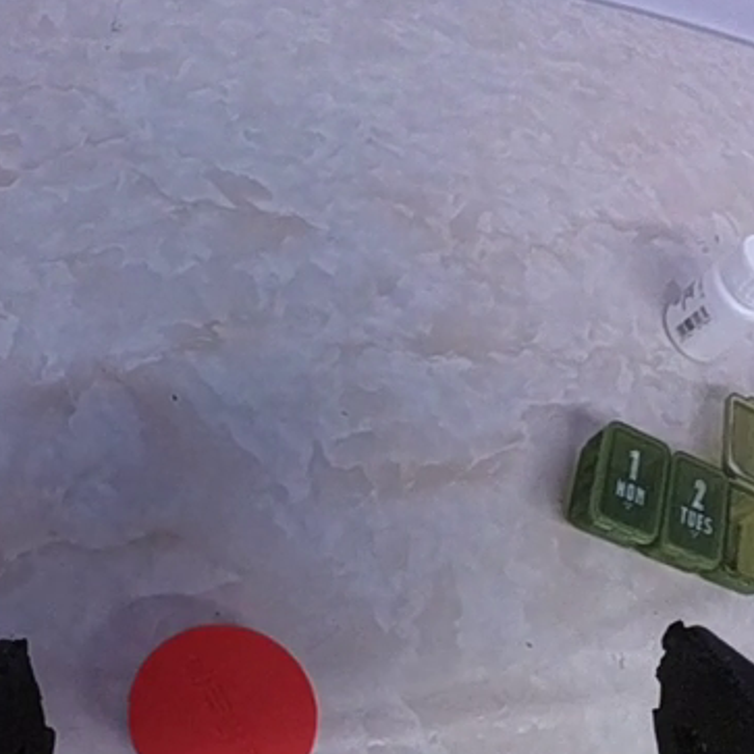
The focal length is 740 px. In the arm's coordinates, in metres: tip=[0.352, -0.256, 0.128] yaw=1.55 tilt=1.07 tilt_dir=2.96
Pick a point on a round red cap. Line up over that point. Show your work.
Round red cap: at (225, 713)
Going straight down, the gripper lands at: (248, 718)
Error right in the image ~ -0.007 m
Error up in the image ~ 0.001 m
Image right, in the arm's axes = (cos(yaw), sin(yaw)) = (cos(1.55), sin(1.55)) = (0.021, 1.000)
Image up, in the arm's axes = (-sin(yaw), cos(yaw)) = (-1.000, 0.021)
Move = error right * image right + error up * image up = -0.007 * (0.021, 1.000) + 0.001 * (-1.000, 0.021) = (-0.001, -0.007) m
New position = tip + move = (0.352, -0.256) + (-0.001, -0.007) = (0.351, -0.263) m
Distance to move = sqrt((-0.001)**2 + (-0.007)**2) = 0.007 m
Already lined up (within 0.02 m)? 0.007 < 0.02, so yes
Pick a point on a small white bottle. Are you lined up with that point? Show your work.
Small white bottle: at (715, 310)
Going straight down, the gripper lands at: (248, 718)
Error right in the image ~ 0.185 m
Error up in the image ~ 0.149 m
Image right, in the arm's axes = (cos(yaw), sin(yaw)) = (cos(1.55), sin(1.55)) = (0.021, 1.000)
Image up, in the arm's axes = (-sin(yaw), cos(yaw)) = (-1.000, 0.021)
Move = error right * image right + error up * image up = 0.185 * (0.021, 1.000) + 0.149 * (-1.000, 0.021) = (-0.145, 0.188) m
New position = tip + move = (0.352, -0.256) + (-0.145, 0.188) = (0.207, -0.068) m
Distance to move = sqrt((-0.145)**2 + 0.188**2) = 0.237 m
Lined up (within 0.02 m)? 0.237 >= 0.02, so no
